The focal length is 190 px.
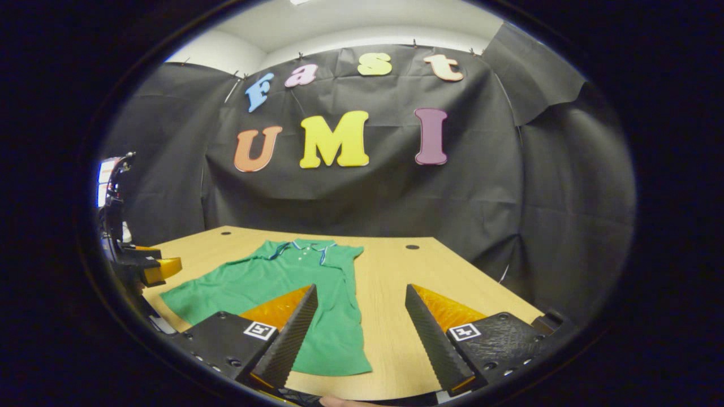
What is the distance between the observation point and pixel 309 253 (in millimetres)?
554

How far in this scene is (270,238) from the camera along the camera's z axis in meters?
0.686

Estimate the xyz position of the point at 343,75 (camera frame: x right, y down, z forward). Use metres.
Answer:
(-0.118, -0.849, 0.750)

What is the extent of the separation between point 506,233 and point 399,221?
498 millimetres

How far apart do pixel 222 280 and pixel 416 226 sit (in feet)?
2.486

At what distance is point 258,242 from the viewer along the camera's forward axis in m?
0.630

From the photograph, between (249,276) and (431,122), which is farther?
(431,122)

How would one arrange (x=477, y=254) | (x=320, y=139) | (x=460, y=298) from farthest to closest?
(x=320, y=139)
(x=477, y=254)
(x=460, y=298)

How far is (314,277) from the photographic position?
1.345ft

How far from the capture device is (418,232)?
0.777m

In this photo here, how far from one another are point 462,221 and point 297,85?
4.001 ft

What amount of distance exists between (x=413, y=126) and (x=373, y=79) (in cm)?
40.6

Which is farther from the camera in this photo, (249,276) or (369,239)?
(369,239)

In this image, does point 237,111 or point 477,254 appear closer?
point 477,254

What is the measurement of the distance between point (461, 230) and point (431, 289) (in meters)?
0.454

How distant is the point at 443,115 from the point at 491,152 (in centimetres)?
29.5

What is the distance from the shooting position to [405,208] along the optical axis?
2.543 ft

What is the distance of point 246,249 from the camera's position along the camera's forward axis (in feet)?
1.763

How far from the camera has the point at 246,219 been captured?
0.859 m

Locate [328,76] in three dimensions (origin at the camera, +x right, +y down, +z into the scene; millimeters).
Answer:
(-202, -859, 760)

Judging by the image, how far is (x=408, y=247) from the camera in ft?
2.107

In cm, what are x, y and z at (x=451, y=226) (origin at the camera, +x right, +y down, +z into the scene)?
(38.5, 9.0, 72.7)

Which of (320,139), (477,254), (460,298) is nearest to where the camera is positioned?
(460,298)
